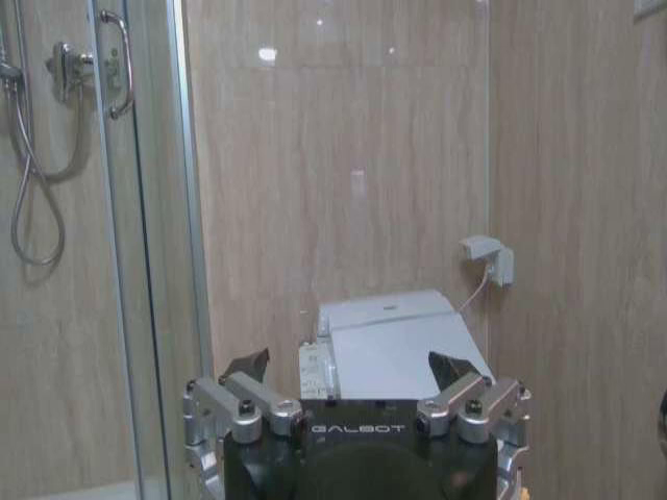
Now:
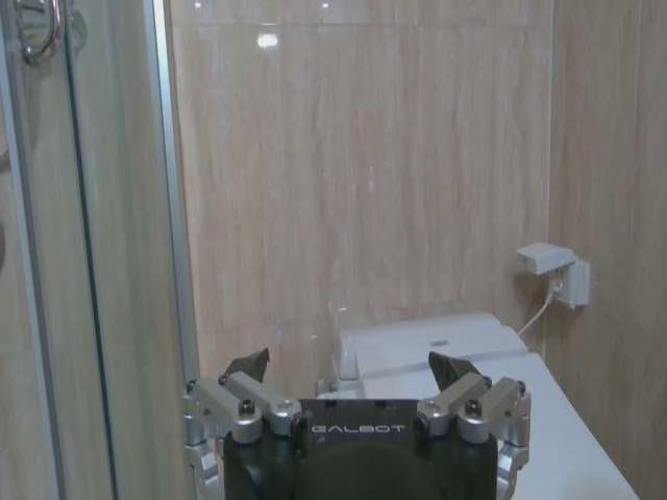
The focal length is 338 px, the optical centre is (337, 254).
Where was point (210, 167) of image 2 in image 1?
[219, 176]
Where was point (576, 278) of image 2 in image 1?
[503, 262]
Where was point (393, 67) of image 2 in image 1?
[361, 98]
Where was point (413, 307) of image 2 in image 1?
[378, 286]
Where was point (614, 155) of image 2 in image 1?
[525, 168]
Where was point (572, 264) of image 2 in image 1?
[500, 251]
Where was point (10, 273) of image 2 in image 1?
[68, 258]
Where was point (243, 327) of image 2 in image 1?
[244, 300]
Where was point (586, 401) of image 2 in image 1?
[512, 358]
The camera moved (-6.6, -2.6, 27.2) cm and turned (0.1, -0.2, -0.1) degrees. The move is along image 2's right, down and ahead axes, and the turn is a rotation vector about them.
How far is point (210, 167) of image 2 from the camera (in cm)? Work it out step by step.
In image 1: (219, 176)
Lens distortion: small, but non-square pixels can throw off triangulation
Estimated depth ≈ 90.1 cm
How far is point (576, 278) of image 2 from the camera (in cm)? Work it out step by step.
In image 1: (503, 262)
Lens distortion: small
Corrected for the turn = (503, 262) rotated by (-0.1, 0.2, 0.1) degrees = (504, 263)
Shift in x = 504 − 576 = -72 px
Pixels from centre = 504 − 337 = 167 px
Depth = (focal length × move right − pixels from centre × move ahead) / shift = (338 × (-6.6) − 167 × 27.2) / (-72) = (-2230.8 − 4542.4) / (-72) = -6773.2 / (-72) = 94.1 cm
